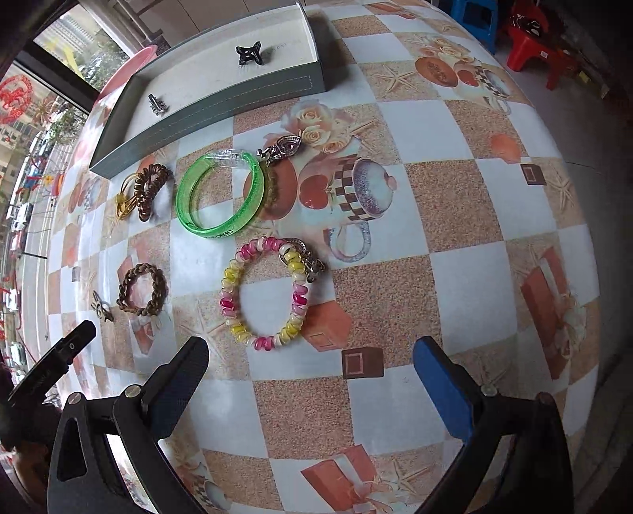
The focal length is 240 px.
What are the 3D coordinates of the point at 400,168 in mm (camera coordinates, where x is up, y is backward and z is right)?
(71, -152, 64)

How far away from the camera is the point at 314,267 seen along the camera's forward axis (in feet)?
0.465

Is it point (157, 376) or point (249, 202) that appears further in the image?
point (249, 202)

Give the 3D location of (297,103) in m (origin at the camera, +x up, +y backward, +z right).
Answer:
(0.146, -0.177, -0.011)

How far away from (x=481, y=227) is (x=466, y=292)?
0.154 feet

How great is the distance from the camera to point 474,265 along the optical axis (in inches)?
5.27

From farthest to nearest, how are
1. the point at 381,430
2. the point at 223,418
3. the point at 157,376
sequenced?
1. the point at 223,418
2. the point at 381,430
3. the point at 157,376

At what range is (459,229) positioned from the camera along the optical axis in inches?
5.47

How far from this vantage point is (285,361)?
149mm

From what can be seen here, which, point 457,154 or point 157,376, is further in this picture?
point 457,154

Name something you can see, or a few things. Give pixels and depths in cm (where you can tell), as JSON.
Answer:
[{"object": "black clip", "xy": [249, 53]}, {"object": "silver clip", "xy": [156, 105], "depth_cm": 20.9}, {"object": "gray tray", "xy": [206, 115], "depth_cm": 17.7}]

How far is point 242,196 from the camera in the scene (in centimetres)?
17.2

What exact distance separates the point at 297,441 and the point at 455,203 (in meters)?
0.199

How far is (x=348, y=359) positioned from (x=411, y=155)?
14.8cm

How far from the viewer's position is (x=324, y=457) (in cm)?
13.4

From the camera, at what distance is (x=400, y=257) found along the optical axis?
145 mm

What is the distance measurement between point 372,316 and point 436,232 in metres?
0.069

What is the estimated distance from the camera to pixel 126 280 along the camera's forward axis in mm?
180
